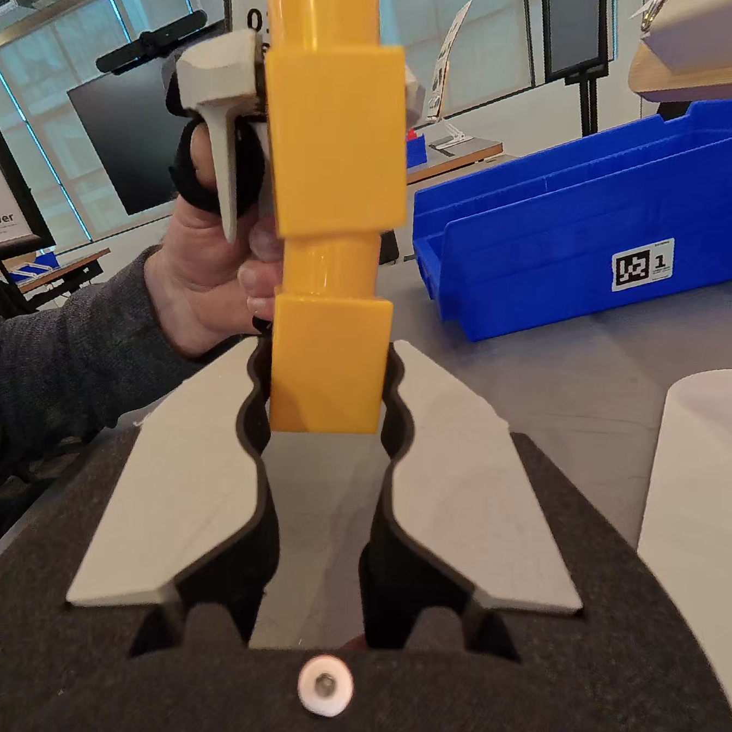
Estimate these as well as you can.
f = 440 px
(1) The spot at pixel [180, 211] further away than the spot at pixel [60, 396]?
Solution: nope
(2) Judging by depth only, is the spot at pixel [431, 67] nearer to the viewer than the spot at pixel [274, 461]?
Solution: nope
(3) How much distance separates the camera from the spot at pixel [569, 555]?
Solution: Around 7.0 cm.
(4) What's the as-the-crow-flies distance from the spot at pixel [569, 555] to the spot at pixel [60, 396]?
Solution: The distance is about 36.2 cm.
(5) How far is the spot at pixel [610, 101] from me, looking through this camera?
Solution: That's 454.0 cm.
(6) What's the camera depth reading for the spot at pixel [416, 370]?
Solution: Roughly 11.2 cm.
